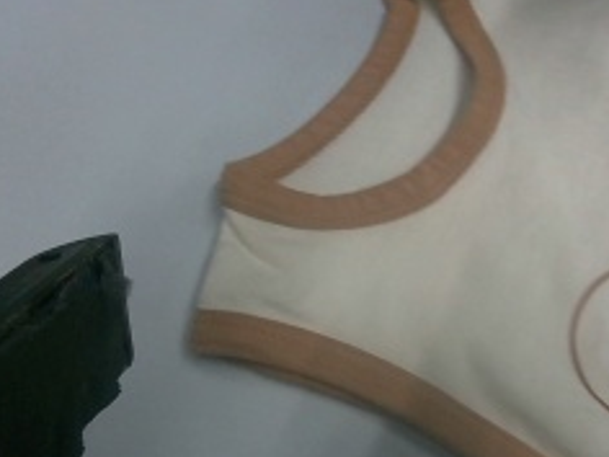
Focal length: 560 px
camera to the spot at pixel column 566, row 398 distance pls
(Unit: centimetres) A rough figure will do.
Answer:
I'd say 15 centimetres.
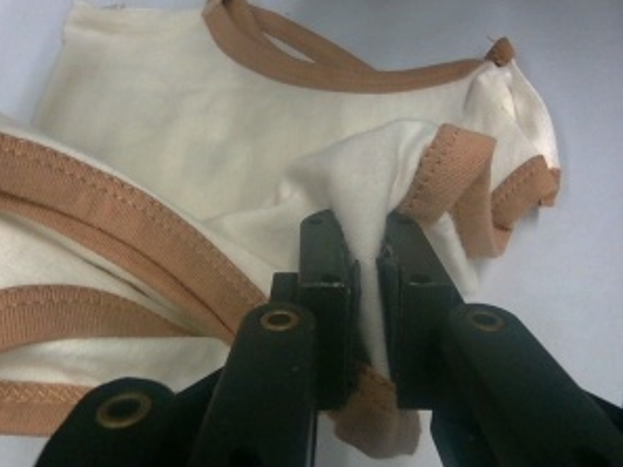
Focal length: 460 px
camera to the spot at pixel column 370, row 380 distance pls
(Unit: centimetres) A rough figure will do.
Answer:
I'd say 9 centimetres.
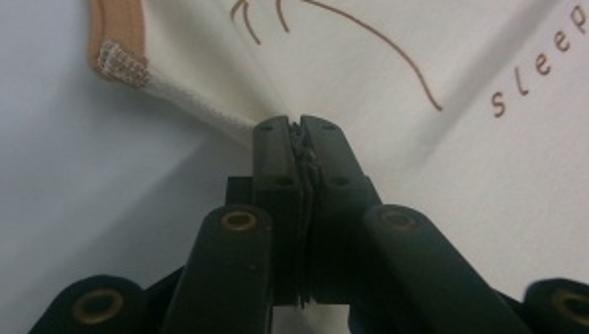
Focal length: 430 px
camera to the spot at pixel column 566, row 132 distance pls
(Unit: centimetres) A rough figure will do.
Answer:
I'd say 15 centimetres.
